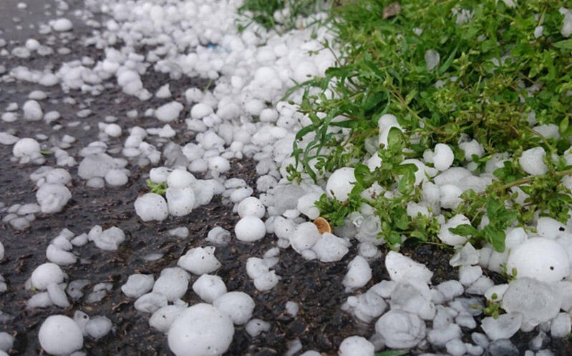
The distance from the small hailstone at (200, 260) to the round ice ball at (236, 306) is 32 millimetres.
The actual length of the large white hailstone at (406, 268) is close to 19 millimetres.
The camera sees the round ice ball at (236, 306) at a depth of 331 millimetres.
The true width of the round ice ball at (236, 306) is 15 millimetres.
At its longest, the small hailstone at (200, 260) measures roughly 16 millimetres.
